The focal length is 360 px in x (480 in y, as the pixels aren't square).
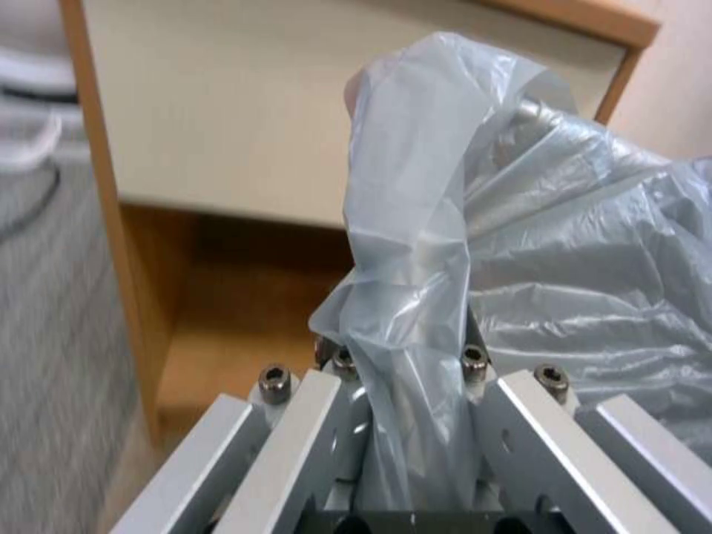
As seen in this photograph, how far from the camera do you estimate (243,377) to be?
44.8cm

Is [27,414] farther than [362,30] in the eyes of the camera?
Yes

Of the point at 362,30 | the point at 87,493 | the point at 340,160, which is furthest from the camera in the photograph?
the point at 87,493

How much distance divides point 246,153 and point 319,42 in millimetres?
82

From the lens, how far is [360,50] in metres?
0.24

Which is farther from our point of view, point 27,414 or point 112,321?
point 112,321

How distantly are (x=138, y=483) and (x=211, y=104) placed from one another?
0.35 m

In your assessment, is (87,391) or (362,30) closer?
(362,30)

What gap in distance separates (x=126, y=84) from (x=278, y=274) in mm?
351

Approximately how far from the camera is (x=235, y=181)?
11.02 inches

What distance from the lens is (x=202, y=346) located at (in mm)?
460

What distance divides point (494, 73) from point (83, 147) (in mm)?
900

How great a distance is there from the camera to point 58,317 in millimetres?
515

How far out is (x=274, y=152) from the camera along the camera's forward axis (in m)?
0.27

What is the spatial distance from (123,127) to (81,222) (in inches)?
19.86

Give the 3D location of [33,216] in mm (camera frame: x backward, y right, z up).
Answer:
(-614, -559, 64)

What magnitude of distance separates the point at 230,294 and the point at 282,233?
0.465 ft

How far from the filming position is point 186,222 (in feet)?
1.61

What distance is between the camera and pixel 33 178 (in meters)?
0.67

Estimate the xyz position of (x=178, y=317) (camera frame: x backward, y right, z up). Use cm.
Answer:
(-47.6, -23.7, -5.1)

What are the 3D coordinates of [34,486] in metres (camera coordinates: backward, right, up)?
(-0.389, -0.353, -0.181)

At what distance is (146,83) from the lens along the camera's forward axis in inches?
9.29

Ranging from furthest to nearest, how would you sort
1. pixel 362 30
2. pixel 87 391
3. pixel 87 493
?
1. pixel 87 391
2. pixel 87 493
3. pixel 362 30
